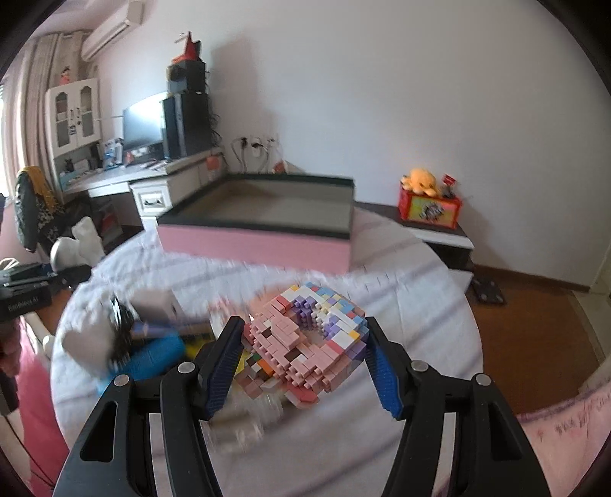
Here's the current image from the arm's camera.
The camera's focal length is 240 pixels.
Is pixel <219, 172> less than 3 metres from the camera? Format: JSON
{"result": true}
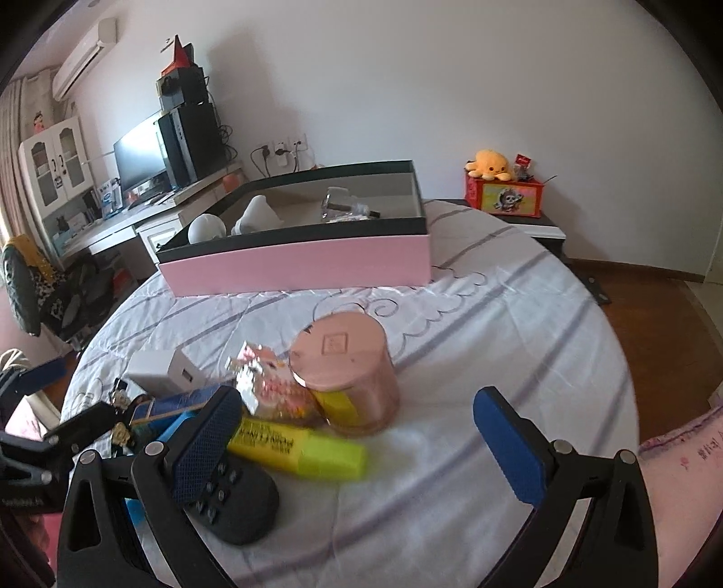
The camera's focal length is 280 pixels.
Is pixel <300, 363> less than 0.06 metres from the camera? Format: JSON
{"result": false}
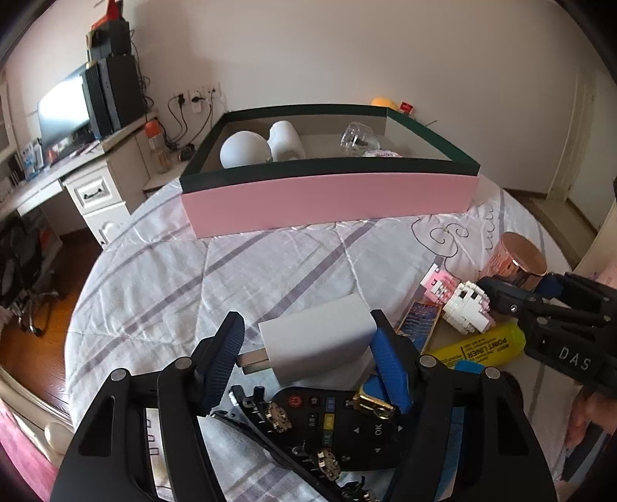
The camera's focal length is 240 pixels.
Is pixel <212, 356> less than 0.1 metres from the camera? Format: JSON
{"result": true}
